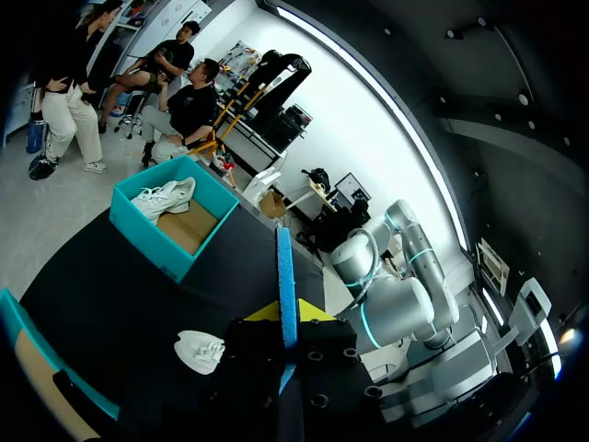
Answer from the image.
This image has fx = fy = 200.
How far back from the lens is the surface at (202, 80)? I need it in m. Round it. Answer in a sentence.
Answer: From the viewpoint of this photo, the surface at (202, 80) is 1.13 m away.
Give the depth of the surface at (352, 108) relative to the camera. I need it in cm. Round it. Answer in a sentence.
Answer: The distance from the camera to the surface at (352, 108) is 251 cm.
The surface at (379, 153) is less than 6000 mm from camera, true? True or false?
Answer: true
